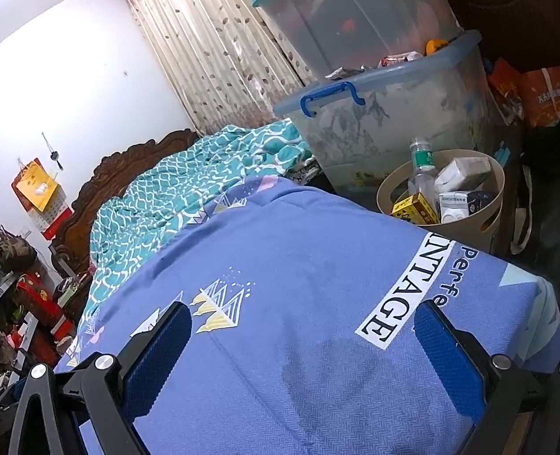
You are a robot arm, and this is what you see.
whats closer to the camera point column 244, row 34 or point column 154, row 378 Point column 154, row 378.
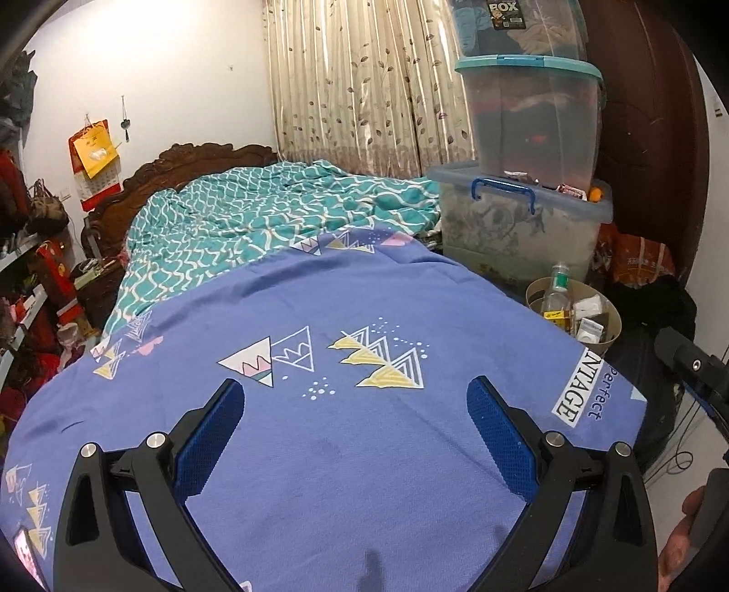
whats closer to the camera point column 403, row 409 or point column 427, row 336 Point column 403, row 409.
